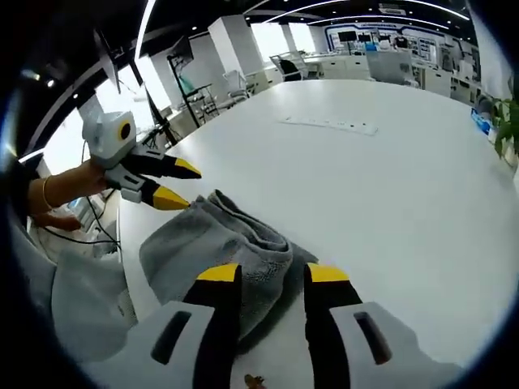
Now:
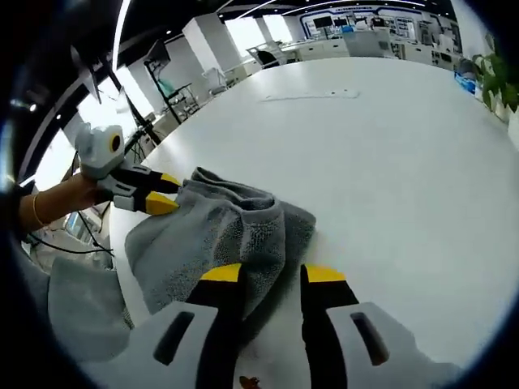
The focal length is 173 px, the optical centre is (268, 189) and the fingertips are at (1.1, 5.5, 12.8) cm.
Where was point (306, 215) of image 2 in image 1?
[311, 257]
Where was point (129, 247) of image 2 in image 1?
[144, 259]
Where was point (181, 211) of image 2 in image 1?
[194, 232]
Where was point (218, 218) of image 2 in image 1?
[233, 250]
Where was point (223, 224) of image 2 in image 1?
[237, 255]
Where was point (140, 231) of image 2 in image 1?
[155, 245]
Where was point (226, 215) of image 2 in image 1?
[241, 248]
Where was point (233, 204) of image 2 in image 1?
[249, 242]
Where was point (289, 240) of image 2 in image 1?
[292, 274]
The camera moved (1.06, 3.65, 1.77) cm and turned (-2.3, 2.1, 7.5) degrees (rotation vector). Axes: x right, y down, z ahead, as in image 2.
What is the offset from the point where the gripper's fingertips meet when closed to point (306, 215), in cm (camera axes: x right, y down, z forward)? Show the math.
Same point in image 1: (311, 257)
Lens distortion: too large to triangulate
Depth by eye ≈ 13.9 cm
Right of the camera = (x - centre x) × depth / focal length = (306 - 268) × 13.9 / 173 = 3.1 cm
Down from the camera = (y - centre y) × depth / focal length = (215 - 189) × 13.9 / 173 = 2.1 cm
From the fingertips = (right, down, depth) - fingertips = (3.1, 2.1, 13.9) - (1.1, 5.5, 12.8) = (2.0, -3.4, 1.1) cm
Would the fingertips close on that exact spot? no
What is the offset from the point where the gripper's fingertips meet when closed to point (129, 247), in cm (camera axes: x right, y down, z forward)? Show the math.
Same point in image 1: (144, 259)
Lens distortion: too large to triangulate
Depth by eye ≈ 15.0 cm
Right of the camera ≈ -17.0 cm
Down from the camera ≈ 7.1 cm
From the fingertips = (right, down, depth) - fingertips = (-17.0, 7.1, 15.0) - (1.1, 5.5, 12.8) = (-18.1, 1.6, 2.2) cm
Would the fingertips close on that exact spot? no
